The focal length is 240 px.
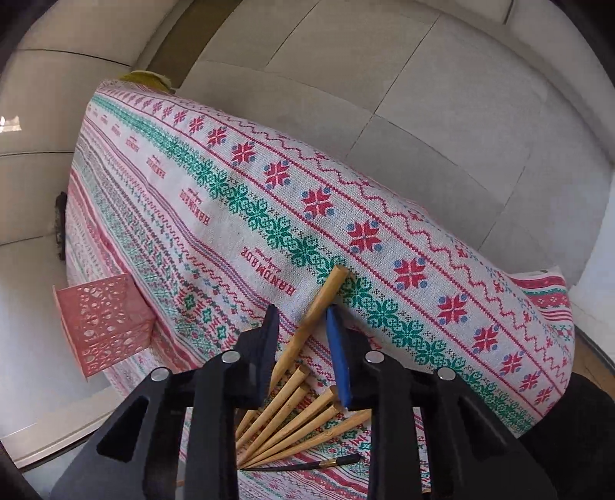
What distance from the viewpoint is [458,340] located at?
0.315 feet

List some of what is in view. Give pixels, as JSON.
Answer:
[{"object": "basket", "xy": [103, 319]}]

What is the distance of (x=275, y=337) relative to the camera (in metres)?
0.101

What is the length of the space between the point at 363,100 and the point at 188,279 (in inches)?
16.88

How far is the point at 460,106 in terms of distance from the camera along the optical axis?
11.85 inches

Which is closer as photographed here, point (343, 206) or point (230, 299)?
point (343, 206)

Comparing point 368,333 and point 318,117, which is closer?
point 368,333

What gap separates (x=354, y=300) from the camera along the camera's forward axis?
0.389 ft

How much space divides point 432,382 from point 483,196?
408 mm

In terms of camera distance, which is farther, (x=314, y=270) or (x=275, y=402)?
(x=275, y=402)

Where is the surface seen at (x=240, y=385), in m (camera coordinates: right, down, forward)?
(-0.021, 0.043, 0.067)

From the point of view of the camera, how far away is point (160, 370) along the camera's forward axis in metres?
0.066

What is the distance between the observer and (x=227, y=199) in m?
0.139

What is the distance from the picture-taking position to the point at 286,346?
5.56 inches

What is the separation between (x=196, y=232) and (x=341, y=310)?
0.353 ft

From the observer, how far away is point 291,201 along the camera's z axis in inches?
4.80

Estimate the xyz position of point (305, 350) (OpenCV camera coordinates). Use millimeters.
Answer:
(2, 60, 138)

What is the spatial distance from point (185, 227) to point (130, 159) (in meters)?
0.136
